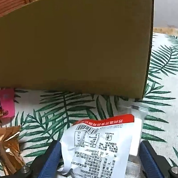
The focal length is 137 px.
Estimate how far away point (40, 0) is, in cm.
8.2
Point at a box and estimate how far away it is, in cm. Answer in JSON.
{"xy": [68, 44], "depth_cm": 11.9}
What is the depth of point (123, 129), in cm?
11.7
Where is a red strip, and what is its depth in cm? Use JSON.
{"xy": [122, 119], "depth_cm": 12.6}
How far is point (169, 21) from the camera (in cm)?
144.7
